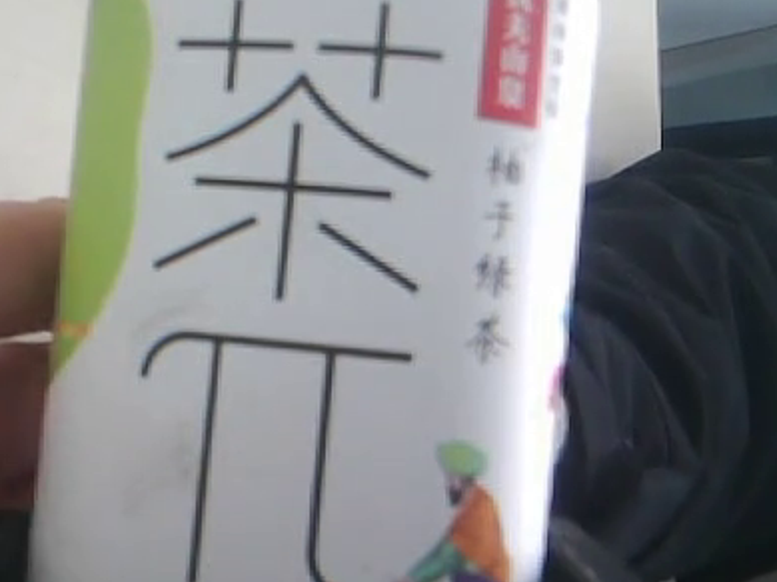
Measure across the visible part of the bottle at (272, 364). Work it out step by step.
Physical size ~ 5.5 cm
Opposite edges: (54, 342), (560, 395)
Size in the image = sqrt((560 - 54)**2 + (395 - 342)**2) = 509 px
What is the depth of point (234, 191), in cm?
9.8
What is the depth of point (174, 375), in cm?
9.7
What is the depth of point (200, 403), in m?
0.097
